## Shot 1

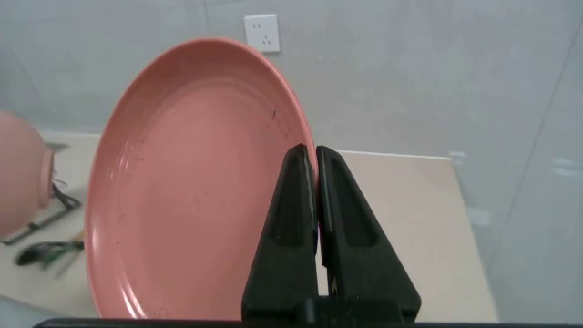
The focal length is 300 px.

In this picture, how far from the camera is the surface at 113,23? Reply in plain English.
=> 32.5 inches.
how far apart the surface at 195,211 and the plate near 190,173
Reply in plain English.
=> The distance is about 0.9 inches.
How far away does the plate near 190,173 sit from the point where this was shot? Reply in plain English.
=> I'd say 6.9 inches.
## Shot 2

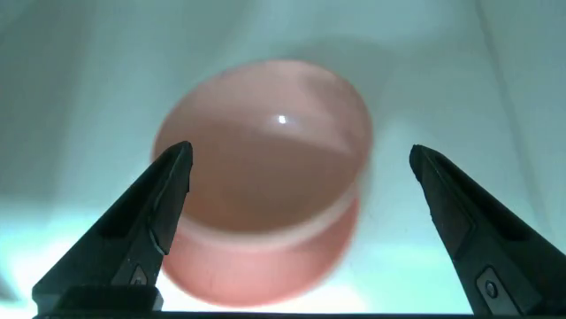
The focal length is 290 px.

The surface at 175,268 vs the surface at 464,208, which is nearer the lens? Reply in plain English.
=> The surface at 464,208 is nearer.
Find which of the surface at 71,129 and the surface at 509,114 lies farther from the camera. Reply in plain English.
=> The surface at 71,129 is further.
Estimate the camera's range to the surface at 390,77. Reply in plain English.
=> The surface at 390,77 sits about 13.2 inches away.
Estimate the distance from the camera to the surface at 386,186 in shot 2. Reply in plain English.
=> The surface at 386,186 in shot 2 sits about 10.4 inches away.
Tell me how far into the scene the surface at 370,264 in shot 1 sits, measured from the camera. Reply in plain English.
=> I'd estimate 3.0 inches.
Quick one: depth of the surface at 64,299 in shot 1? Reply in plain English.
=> Roughly 20.8 inches from the viewpoint.
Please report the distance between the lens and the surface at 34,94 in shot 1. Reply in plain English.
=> Approximately 41.0 inches.
